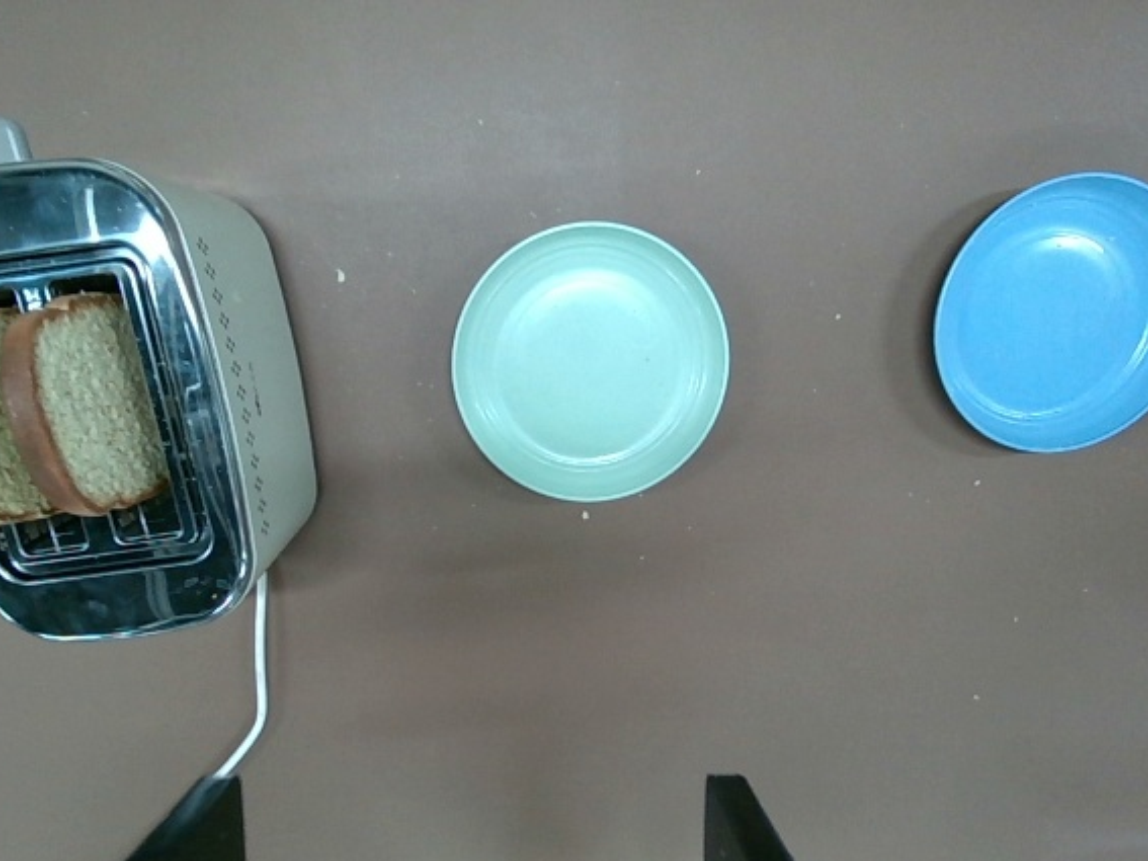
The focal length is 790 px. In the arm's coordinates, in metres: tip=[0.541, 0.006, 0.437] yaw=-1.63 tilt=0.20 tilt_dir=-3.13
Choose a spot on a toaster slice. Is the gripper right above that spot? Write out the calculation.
Toaster slice: at (86, 430)
Where the gripper would land: (503, 411)
Error right in the picture ≈ -0.200 m
Error up in the picture ≈ 0.032 m, after correcting for the viewing angle (in raw pixels, the point is below the landing spot)
Picture right, in the arm's axes = (cos(yaw), sin(yaw)) = (cos(-1.63), sin(-1.63)) = (-0.059, -0.998)
Picture up, in the arm's axes = (-sin(yaw), cos(yaw)) = (0.998, -0.059)
Move = error right * picture right + error up * picture up = -0.200 * (-0.059, -0.998) + 0.032 * (0.998, -0.059) = (0.044, 0.198) m
Goal = tip + move = (0.541, 0.006) + (0.044, 0.198) = (0.585, 0.204) m
Distance to move = sqrt(0.044^2 + 0.198^2) = 0.203 m
Lined up (within 0.02 m)? 0.203 >= 0.02, so no
